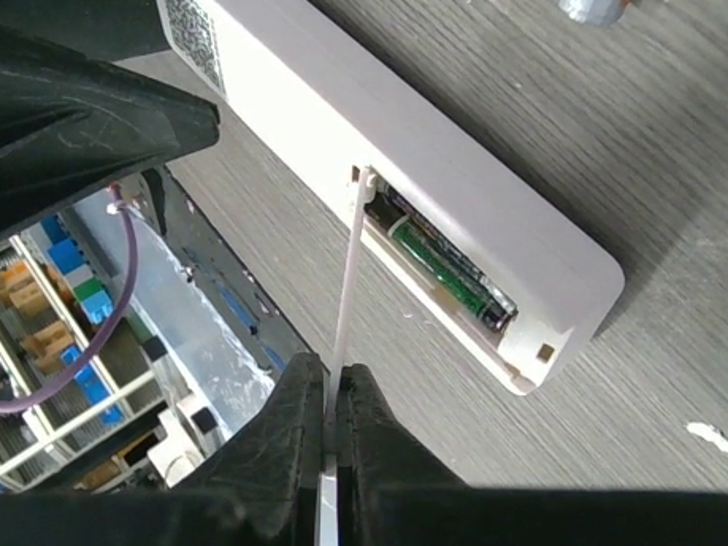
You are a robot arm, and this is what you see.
* **the point at <373, 300> depth from viewpoint:** 24 cm
* **range delta the point at <535, 434> minus the point at <551, 208>:** 6 cm
* **camera-to-point at <452, 146> distance:** 14 cm
